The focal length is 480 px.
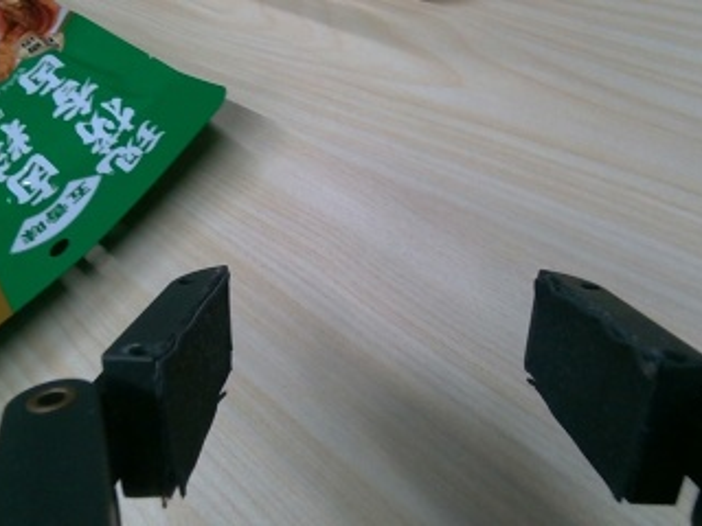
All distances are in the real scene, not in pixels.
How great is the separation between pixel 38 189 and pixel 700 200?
0.231 metres

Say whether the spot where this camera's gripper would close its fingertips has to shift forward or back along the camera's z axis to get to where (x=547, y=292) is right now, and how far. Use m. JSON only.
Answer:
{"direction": "back", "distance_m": 0.021}

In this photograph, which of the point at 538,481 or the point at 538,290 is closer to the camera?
the point at 538,290

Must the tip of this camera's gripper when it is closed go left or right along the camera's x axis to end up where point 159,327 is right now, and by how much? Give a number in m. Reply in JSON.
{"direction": "left", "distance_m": 0.034}

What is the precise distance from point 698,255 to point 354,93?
0.126 m

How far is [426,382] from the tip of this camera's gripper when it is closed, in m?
0.036

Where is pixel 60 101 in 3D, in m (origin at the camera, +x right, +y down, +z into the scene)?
(-0.126, -0.070, 0.200)

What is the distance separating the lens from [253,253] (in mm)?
161

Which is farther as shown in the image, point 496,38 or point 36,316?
point 496,38

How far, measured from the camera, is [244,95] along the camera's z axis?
198mm

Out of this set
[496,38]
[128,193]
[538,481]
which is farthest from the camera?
[496,38]

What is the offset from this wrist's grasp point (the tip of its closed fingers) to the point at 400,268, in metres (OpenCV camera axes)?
(0.011, -0.005, 0.036)

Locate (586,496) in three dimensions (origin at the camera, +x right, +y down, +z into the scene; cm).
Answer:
(5.5, 5.5, 11.3)

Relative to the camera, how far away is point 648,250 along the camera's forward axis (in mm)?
137

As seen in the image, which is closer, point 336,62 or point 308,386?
point 308,386

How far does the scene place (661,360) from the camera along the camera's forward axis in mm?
65

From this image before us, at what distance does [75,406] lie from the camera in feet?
0.198

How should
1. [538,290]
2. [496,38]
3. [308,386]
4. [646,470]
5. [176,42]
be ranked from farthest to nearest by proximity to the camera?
1. [176,42]
2. [496,38]
3. [308,386]
4. [538,290]
5. [646,470]

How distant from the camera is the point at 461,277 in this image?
14.3cm

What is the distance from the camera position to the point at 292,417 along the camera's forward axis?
5.24 inches

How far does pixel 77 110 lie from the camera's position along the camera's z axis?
0.643ft

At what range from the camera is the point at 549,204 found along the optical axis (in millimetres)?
149

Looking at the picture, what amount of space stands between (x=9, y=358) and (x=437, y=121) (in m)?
0.172

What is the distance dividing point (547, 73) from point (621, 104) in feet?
0.091

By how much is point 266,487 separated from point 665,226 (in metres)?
0.133

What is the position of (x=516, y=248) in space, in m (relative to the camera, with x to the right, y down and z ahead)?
(0.049, -0.004, 0.145)

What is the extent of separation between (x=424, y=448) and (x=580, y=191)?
0.298 feet
